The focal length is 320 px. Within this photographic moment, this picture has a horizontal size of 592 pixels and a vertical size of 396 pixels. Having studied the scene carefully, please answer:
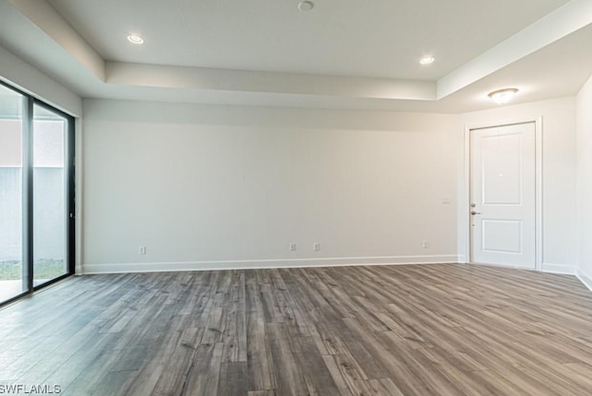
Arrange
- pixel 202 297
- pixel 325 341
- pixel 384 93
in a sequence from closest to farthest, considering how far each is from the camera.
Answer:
pixel 325 341
pixel 202 297
pixel 384 93

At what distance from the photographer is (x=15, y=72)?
333 centimetres

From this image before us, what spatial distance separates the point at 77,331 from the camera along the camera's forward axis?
2.75 metres

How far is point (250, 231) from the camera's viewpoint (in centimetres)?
529

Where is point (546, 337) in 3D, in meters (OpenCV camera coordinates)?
(2.06, 1.14, 2.59)

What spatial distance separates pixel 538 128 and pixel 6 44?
6876 millimetres

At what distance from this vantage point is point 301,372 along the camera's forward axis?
2085 mm

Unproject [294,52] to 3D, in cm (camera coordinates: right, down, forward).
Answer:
(-2, -180, 394)

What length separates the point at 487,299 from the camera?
3590 mm

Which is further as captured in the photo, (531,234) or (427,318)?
(531,234)

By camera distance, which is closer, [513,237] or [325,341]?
[325,341]

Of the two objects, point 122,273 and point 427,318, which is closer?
point 427,318

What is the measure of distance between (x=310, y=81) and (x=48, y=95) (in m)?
3.40

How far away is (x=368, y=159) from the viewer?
5556 mm

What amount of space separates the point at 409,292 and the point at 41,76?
5.13 meters

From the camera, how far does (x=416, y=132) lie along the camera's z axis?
567cm

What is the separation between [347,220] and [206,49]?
3.40 meters

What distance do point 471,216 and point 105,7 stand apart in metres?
5.95

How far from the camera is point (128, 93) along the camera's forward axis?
4608 mm

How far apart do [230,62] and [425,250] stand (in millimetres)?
4455

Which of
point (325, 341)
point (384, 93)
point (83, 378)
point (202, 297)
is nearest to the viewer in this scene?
point (83, 378)

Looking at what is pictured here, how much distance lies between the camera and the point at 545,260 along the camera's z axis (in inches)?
192

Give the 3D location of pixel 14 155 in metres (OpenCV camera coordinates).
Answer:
(-3.11, -0.47, 3.53)
